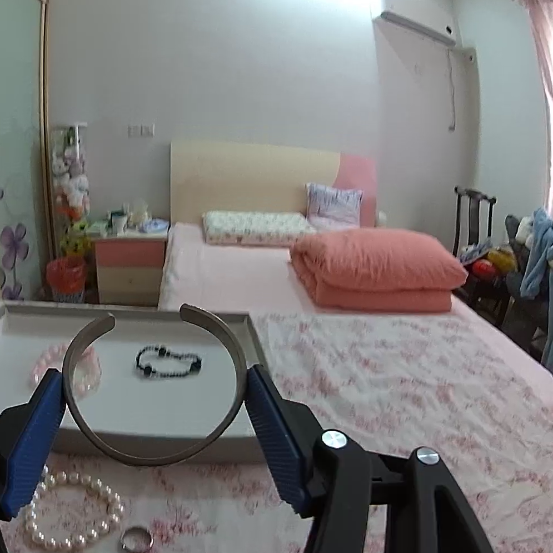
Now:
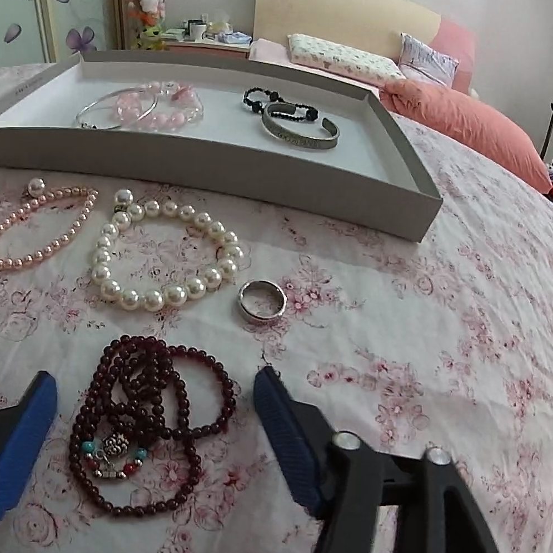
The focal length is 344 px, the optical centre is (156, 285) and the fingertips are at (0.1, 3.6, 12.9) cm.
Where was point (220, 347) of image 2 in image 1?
out of view
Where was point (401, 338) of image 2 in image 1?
[248, 544]
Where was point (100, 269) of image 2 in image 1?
[30, 524]
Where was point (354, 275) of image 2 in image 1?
[211, 507]
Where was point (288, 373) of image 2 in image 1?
out of view
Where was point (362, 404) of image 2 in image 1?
out of view
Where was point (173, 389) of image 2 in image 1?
out of view
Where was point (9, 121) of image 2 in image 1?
out of view
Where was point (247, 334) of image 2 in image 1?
out of view
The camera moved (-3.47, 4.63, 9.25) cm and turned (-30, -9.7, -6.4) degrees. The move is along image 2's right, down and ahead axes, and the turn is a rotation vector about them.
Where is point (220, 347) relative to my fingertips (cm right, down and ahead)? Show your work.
Same point in image 1: out of view, so can't triangulate
Depth ≈ 13.3 cm
Right of the camera = (x − centre x) × depth / focal length = (220 − 156) × 13.3 / 344 = 2.5 cm
Down from the camera = (y − centre y) × depth / focal length = (347 − 285) × 13.3 / 344 = 2.4 cm
Offset = (right, down, depth) − fingertips = (2.5, 2.4, 13.3) − (0.1, 3.6, 12.9) = (2.4, -1.2, 0.4) cm
Between the fingers? maybe
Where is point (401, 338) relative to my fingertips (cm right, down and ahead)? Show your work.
Same point in image 1: (248, 544)
Lens distortion: too large to triangulate
Depth ≈ 13.0 cm
Right of the camera ≈ 11.5 cm
Down from the camera ≈ 2.5 cm
Offset = (right, down, depth) − fingertips = (11.5, 2.5, 13.0) − (0.1, 3.6, 12.9) = (11.4, -1.1, 0.1) cm
Between the fingers? no
